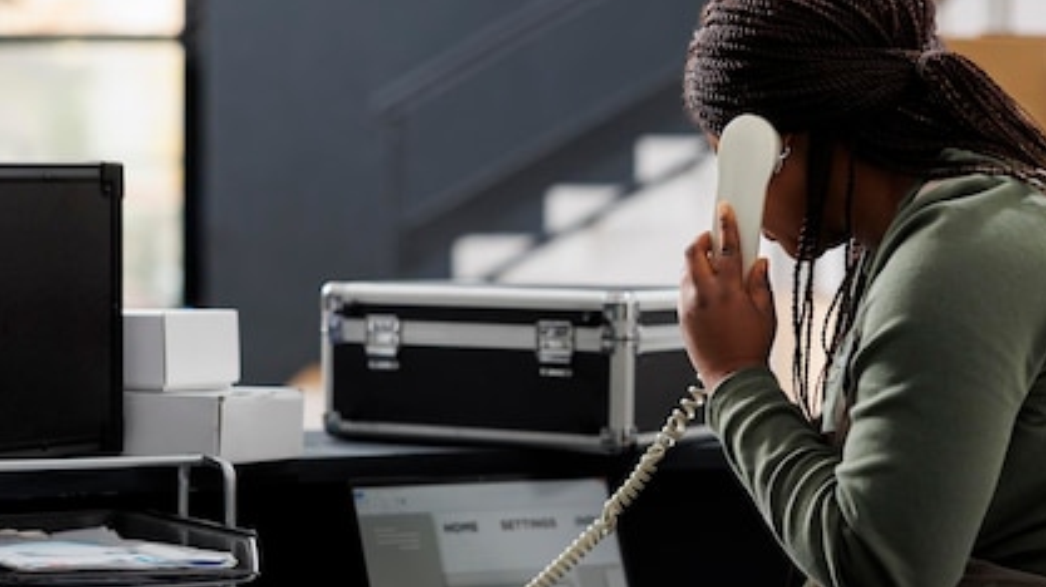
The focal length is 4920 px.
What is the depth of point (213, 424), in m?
5.99
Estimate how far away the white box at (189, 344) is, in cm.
602.4
